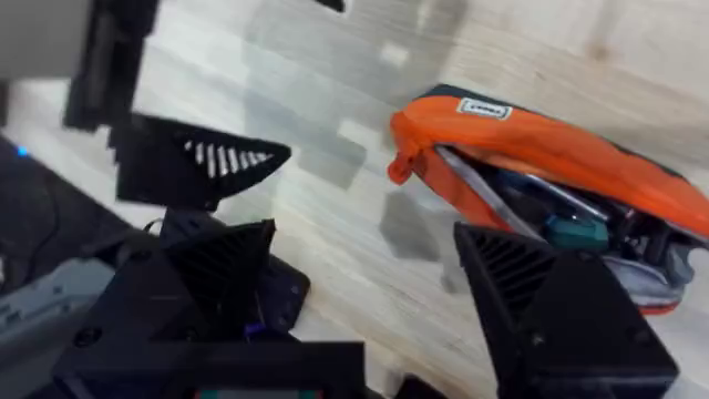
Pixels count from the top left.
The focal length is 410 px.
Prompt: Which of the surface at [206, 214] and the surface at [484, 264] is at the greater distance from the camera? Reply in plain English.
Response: The more distant is the surface at [206, 214].

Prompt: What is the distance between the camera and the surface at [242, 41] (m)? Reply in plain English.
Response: Around 0.429 m.

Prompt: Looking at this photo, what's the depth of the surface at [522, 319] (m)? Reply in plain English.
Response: 0.115 m.

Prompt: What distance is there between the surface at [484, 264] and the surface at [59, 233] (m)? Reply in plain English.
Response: Around 2.484 m.

